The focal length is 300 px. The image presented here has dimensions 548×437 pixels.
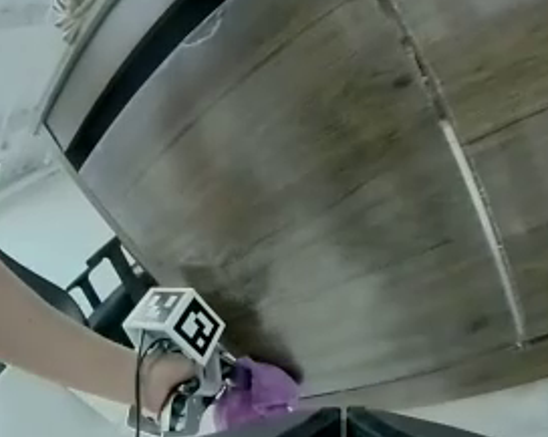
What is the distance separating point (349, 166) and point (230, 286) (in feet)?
0.675

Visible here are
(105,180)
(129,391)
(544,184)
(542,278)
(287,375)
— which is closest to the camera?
(544,184)

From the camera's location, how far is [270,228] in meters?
0.306

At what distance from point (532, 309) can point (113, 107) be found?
48.4cm

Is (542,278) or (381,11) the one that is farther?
(542,278)

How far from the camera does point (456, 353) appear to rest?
295 millimetres

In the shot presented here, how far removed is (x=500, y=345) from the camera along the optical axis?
0.879 feet

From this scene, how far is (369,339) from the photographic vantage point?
32.9cm

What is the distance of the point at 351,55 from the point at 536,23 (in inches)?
5.41

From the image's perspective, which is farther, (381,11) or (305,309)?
(305,309)

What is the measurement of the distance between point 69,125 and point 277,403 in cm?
44.1

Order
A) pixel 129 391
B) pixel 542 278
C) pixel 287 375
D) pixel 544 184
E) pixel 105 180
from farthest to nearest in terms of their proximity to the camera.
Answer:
1. pixel 287 375
2. pixel 105 180
3. pixel 129 391
4. pixel 542 278
5. pixel 544 184

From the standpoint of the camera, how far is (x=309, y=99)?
0.782 ft

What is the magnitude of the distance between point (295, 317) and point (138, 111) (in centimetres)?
27.9

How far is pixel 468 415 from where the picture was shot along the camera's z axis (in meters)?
0.367

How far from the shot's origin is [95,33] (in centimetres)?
27.4

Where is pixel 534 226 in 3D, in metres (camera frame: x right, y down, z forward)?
(0.225, 0.000, 0.206)

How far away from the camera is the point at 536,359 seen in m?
0.254

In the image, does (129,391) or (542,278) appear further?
(129,391)

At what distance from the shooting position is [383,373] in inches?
13.78

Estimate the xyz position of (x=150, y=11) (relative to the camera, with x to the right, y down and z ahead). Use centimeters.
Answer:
(-11.3, -18.1, 24.7)

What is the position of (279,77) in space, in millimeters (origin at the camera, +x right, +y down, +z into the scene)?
(1, -112, 239)

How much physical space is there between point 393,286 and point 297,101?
198mm
